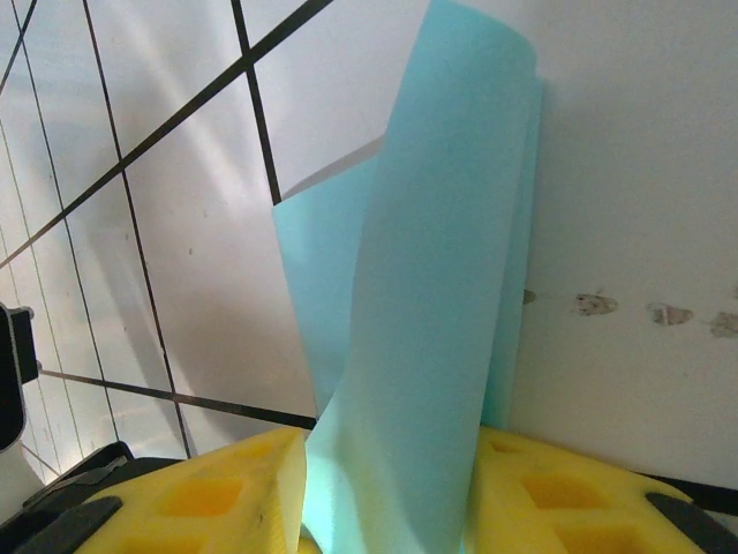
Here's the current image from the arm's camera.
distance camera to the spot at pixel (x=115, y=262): 21.4 centimetres
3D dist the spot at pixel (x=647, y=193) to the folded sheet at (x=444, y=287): 3.4 centimetres
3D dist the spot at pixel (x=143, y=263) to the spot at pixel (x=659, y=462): 18.9 centimetres
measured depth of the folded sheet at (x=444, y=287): 8.0 centimetres
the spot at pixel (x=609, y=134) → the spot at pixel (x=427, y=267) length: 3.5 centimetres
